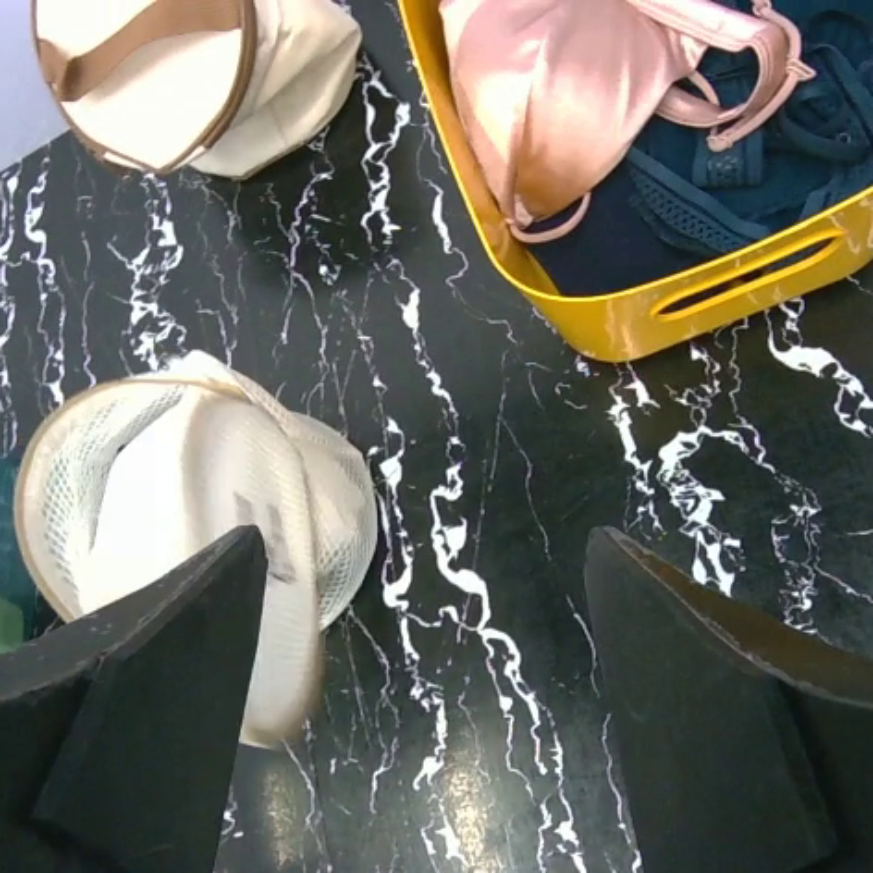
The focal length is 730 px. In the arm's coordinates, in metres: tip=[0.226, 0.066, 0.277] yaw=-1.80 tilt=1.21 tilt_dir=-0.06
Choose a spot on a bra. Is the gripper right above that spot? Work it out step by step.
Bra: at (559, 82)
Spot straight below the gripper: (634, 623)
Offset right in the image ≈ 0.005 m (measured parallel to the ground, though from here the point appears left of the landing spot)
Offset up in the image ≈ 0.261 m
Image right, in the arm's axes = (cos(yaw), sin(yaw)) = (cos(-1.80), sin(-1.80)) = (-0.227, -0.974)
Image up, in the arm's axes = (-sin(yaw), cos(yaw)) = (0.974, -0.227)
Move = offset right · image right + offset up · image up = 0.005 · (-0.227, -0.974) + 0.261 · (0.974, -0.227) = (0.253, -0.064) m
Target = tip + move = (0.226, 0.066) + (0.253, -0.064) = (0.479, 0.002) m
Distance to move = √(0.253² + (-0.064)²) = 0.261 m
Lined up (within 0.02 m)? 0.261 ≥ 0.02, so no
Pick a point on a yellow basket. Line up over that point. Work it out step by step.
Yellow basket: at (637, 322)
Spot straight below the gripper: (634, 623)
Offset right in the image ≈ 0.026 m
Offset up in the image ≈ 0.135 m
Image right, in the arm's axes = (cos(yaw), sin(yaw)) = (cos(-1.80), sin(-1.80)) = (-0.227, -0.974)
Image up, in the arm's axes = (-sin(yaw), cos(yaw)) = (0.974, -0.227)
Move = offset right · image right + offset up · image up = 0.026 · (-0.227, -0.974) + 0.135 · (0.974, -0.227) = (0.126, -0.056) m
Target = tip + move = (0.226, 0.066) + (0.126, -0.056) = (0.352, 0.010) m
Distance to move = √(0.126² + (-0.056)²) = 0.138 m
Lined up already (within 0.02 m)? 0.138 ≥ 0.02, so no
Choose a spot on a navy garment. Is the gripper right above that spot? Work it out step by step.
Navy garment: at (683, 204)
Spot straight below the gripper: (634, 623)
Offset right in the image ≈ 0.054 m
Offset up in the image ≈ 0.206 m
Image right, in the arm's axes = (cos(yaw), sin(yaw)) = (cos(-1.80), sin(-1.80)) = (-0.227, -0.974)
Image up, in the arm's axes = (-sin(yaw), cos(yaw)) = (0.974, -0.227)
Move = offset right · image right + offset up · image up = 0.054 · (-0.227, -0.974) + 0.206 · (0.974, -0.227) = (0.188, -0.099) m
Target = tip + move = (0.226, 0.066) + (0.188, -0.099) = (0.414, -0.033) m
Distance to move = √(0.188² + (-0.099)²) = 0.212 m
Lined up (within 0.02 m)? 0.212 ≥ 0.02, so no
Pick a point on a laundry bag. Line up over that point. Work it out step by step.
Laundry bag: at (219, 87)
Spot straight below the gripper: (634, 623)
Offset right in the image ≈ -0.199 m
Offset up in the image ≈ 0.322 m
Image right, in the arm's axes = (cos(yaw), sin(yaw)) = (cos(-1.80), sin(-1.80)) = (-0.227, -0.974)
Image up, in the arm's axes = (-sin(yaw), cos(yaw)) = (0.974, -0.227)
Move = offset right · image right + offset up · image up = -0.199 · (-0.227, -0.974) + 0.322 · (0.974, -0.227) = (0.359, 0.121) m
Target = tip + move = (0.226, 0.066) + (0.359, 0.121) = (0.585, 0.187) m
Distance to move = √(0.359² + 0.121²) = 0.379 m
Lined up already (within 0.02 m)? 0.379 ≥ 0.02, so no
